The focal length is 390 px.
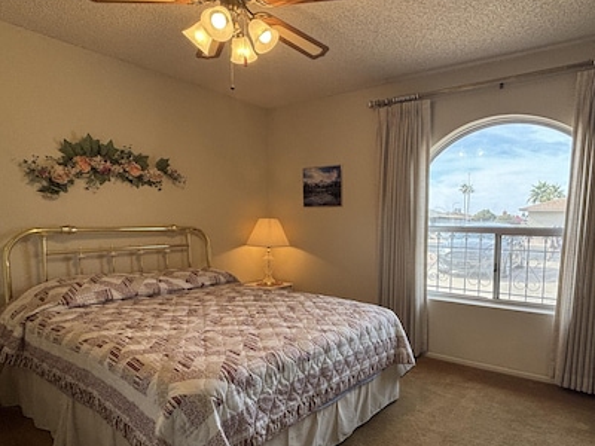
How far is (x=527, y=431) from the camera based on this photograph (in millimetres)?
2157

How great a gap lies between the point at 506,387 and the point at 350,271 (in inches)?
74.8

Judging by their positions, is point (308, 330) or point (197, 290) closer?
point (308, 330)

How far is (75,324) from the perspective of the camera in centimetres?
239

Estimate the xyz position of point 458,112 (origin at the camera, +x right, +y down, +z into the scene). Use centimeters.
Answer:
(145, -97, 340)

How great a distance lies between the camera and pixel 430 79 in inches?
141

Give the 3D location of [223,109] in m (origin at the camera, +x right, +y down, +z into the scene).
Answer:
(-0.72, -1.16, 4.45)

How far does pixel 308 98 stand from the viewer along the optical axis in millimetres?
4473

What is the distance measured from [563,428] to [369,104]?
125 inches

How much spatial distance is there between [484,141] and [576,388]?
85.4 inches

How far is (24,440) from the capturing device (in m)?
2.49

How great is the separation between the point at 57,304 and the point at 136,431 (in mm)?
1447

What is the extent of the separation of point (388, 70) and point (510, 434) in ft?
10.1

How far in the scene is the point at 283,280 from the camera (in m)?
4.81

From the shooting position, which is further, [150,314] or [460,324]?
[460,324]

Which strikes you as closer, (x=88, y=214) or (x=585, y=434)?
(x=585, y=434)

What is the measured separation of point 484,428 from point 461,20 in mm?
2686

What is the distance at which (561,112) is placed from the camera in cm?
284

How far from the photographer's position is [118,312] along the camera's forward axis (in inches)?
104

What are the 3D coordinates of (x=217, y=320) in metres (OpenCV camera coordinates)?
(-0.47, 0.61, 2.45)

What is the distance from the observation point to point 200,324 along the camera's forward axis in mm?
2351
